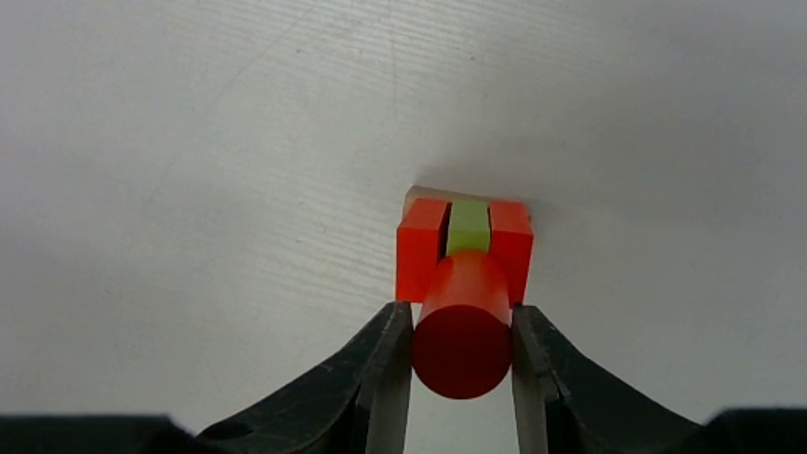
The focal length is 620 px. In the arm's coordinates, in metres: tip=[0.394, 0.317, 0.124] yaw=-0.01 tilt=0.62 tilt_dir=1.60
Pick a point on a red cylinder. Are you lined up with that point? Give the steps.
Red cylinder: at (462, 350)
Where the gripper would land if lowered straight down: (459, 317)
Gap right in the image: about 0.001 m
Gap up in the image: about -0.006 m
Image right, in the arm's axes = (cos(yaw), sin(yaw)) = (cos(-0.01), sin(-0.01)) = (1.000, -0.010)
Image up, in the arm's axes = (-sin(yaw), cos(yaw)) = (0.010, 1.000)
Move = gap right * image right + gap up * image up = 0.001 * (1.000, -0.010) + (-0.006) * (0.010, 1.000) = (0.001, -0.006) m
Goal = tip + move = (0.394, 0.317) + (0.001, -0.006) = (0.395, 0.311) m
Length of the move = sqrt(0.001^2 + (-0.006)^2) = 0.006 m
Lined up (within 0.02 m)? 0.006 < 0.02, so yes
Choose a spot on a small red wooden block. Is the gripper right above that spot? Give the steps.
Small red wooden block: at (425, 222)
Where the gripper would land if lowered straight down: (459, 317)
Gap right in the image: about -0.013 m
Gap up in the image: about 0.012 m
Image right, in the arm's axes = (cos(yaw), sin(yaw)) = (cos(-0.01), sin(-0.01)) = (1.000, -0.010)
Image up, in the arm's axes = (-sin(yaw), cos(yaw)) = (0.010, 1.000)
Move = gap right * image right + gap up * image up = -0.013 * (1.000, -0.010) + 0.012 * (0.010, 1.000) = (-0.013, 0.012) m
Goal = tip + move = (0.394, 0.317) + (-0.013, 0.012) = (0.381, 0.329) m
Length of the move = sqrt((-0.013)^2 + 0.012^2) = 0.018 m
Lined up (within 0.02 m)? 0.018 < 0.02, so yes
